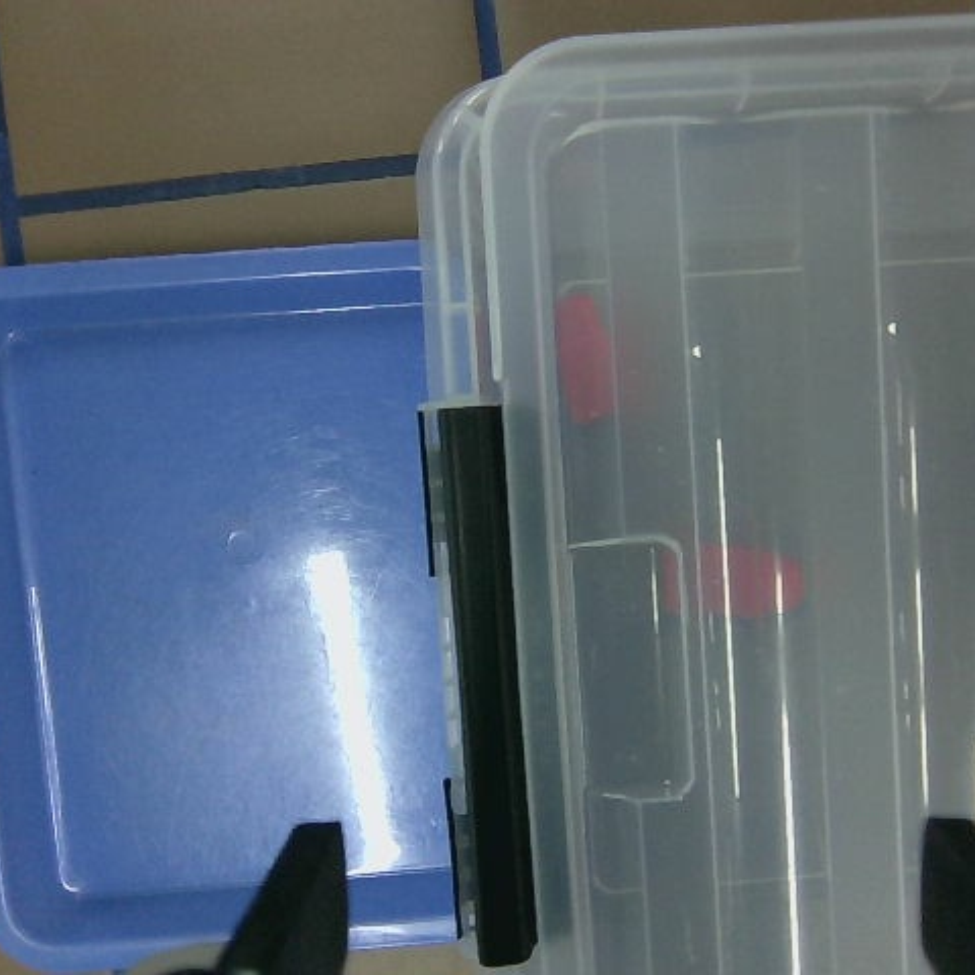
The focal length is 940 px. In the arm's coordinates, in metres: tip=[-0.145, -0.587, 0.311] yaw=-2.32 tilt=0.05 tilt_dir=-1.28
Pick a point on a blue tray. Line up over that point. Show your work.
Blue tray: at (169, 441)
Going straight down, the gripper lands at: (592, 640)
Error right in the image ≈ -0.198 m
Error up in the image ≈ 0.064 m
Image right, in the arm's axes = (cos(yaw), sin(yaw)) = (cos(-2.32), sin(-2.32)) = (-0.681, -0.732)
Image up, in the arm's axes = (-sin(yaw), cos(yaw)) = (0.732, -0.681)
Move = error right · image right + error up · image up = -0.198 · (-0.681, -0.732) + 0.064 · (0.732, -0.681) = (0.182, 0.101) m
Goal = tip + move = (-0.145, -0.587) + (0.182, 0.101) = (0.037, -0.486) m
Length of the move = √(0.182² + 0.101²) = 0.208 m
Already lined up (within 0.02 m)? 0.208 ≥ 0.02, so no
